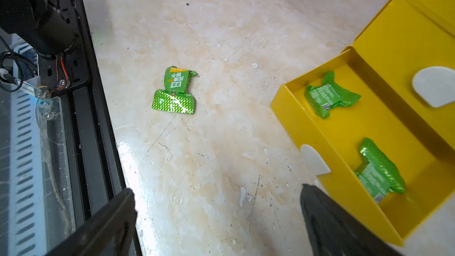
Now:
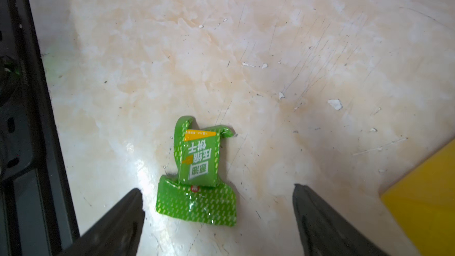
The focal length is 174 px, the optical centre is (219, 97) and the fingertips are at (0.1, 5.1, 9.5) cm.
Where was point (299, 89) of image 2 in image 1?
[236, 57]
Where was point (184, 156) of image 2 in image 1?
[169, 78]
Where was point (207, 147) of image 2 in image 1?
[181, 75]
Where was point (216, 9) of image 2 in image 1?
[195, 16]
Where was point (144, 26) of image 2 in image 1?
[152, 22]
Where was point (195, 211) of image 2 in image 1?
[172, 106]
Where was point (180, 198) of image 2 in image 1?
[165, 99]
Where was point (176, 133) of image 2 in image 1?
[165, 73]
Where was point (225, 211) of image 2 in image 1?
[188, 106]
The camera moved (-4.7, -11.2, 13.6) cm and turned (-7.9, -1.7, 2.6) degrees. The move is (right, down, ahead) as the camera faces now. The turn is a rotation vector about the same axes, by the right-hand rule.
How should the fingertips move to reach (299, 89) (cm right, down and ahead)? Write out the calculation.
Match in image 1: (236, 57)
Lens distortion: small
Corrected for the turn = (236, 57) rotated by (7.9, 1.7, -2.6) degrees = (240, 30)
Parallax in x = 240 − 299 = -59 px
Pixels from centre = 240 − 219 = 21 px
Depth = (focal length × move right − pixels from centre × move ahead) ÷ parallax = (174 × (-4.7) − 21 × 13.6) ÷ (-59) = (-817.8 − 285.6) ÷ (-59) = -1103.4 ÷ (-59) = 18.7 cm
Right of the camera = (x − centre x) × depth ÷ focal length = (299 − 219) × 18.7 ÷ 174 = 8.6 cm
Down from the camera = (y − centre y) × depth ÷ focal length = (89 − 97) × 18.7 ÷ 174 = -0.9 cm
From the fingertips = (right, down, depth) − fingertips = (8.6, -0.9, 18.7) − (0.1, 5.1, 9.5) = (8.5, -6.0, 9.2) cm
Between the fingers? no
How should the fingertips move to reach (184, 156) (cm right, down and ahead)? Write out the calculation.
Match in image 1: (169, 78)
Lens distortion: small
Corrected for the turn = (169, 78) rotated by (7.9, 1.7, -2.6) degrees = (172, 56)
Parallax in y = 56 − 156 = -100 px
Pixels from centre = 56 − 97 = -41 px
Depth = (focal length × move down − pixels from centre × move ahead) ÷ parallax = (174 × (-11.2) − (-41) × 13.6) ÷ (-100) = (-1948.8 − (-557.6)) ÷ (-100) = -1391.2 ÷ (-100) = 13.9 cm
Right of the camera ≈ -2.8 cm
Down from the camera ≈ 4.4 cm
From the fingertips = (right, down, depth) − fingertips = (-2.8, 4.4, 13.9) − (0.1, 5.1, 9.5) = (-2.9, -0.7, 4.4) cm
Between the fingers? no
